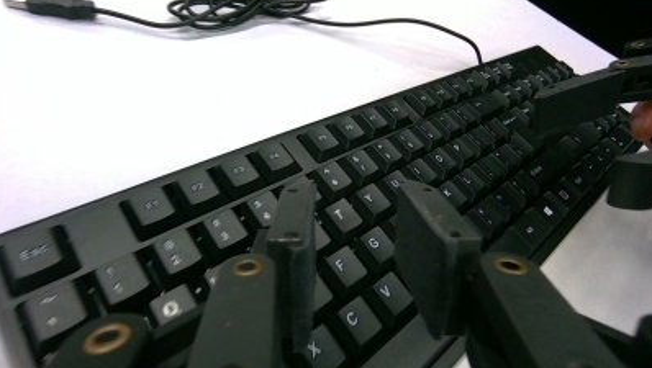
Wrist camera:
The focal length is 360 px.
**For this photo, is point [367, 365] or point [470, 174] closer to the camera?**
Point [367, 365]

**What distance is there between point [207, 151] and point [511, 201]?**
6.6 inches

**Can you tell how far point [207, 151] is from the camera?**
7.3 inches

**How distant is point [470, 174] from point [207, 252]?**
5.7 inches

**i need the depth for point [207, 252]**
5.3 inches

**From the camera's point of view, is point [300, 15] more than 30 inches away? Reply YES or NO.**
NO

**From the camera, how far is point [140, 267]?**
4.8 inches

